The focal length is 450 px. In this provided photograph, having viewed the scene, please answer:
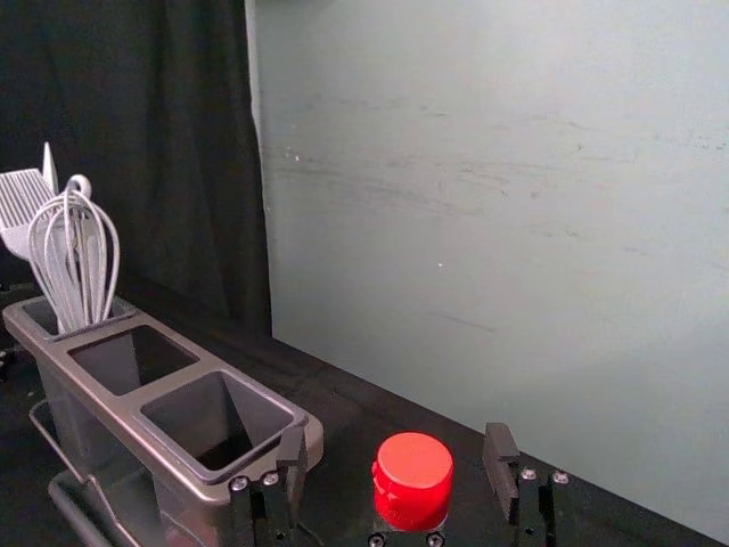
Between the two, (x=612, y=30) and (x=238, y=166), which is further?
(x=238, y=166)

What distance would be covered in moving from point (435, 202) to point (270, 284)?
46.4 centimetres

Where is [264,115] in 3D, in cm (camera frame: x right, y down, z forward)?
(-19.6, -31.5, 88.7)

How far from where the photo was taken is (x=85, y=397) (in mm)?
215

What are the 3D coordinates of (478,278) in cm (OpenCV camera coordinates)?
(18.4, 0.7, 71.6)

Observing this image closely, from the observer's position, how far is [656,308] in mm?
579

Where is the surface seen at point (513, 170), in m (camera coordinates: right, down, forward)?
(0.212, -0.148, 0.635)

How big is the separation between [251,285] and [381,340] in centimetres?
31.0

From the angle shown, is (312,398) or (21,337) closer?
(21,337)

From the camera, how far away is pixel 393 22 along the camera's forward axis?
26.59 inches

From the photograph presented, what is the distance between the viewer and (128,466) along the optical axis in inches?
12.22

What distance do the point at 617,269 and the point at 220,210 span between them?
718 mm

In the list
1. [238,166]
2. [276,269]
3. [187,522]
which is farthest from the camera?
[276,269]

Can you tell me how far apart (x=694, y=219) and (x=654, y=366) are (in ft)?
0.668

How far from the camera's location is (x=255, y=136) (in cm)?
88.1

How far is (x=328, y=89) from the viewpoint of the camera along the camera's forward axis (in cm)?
77.8

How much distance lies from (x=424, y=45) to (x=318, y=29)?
0.682 ft

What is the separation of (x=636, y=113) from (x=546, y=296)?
266mm

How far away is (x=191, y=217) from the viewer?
908 millimetres

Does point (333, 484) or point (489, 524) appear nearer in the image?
point (489, 524)

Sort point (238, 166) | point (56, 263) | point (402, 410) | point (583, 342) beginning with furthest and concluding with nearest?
point (238, 166), point (583, 342), point (402, 410), point (56, 263)

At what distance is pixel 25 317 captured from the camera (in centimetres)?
27.4

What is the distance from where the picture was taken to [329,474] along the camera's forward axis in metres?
0.381
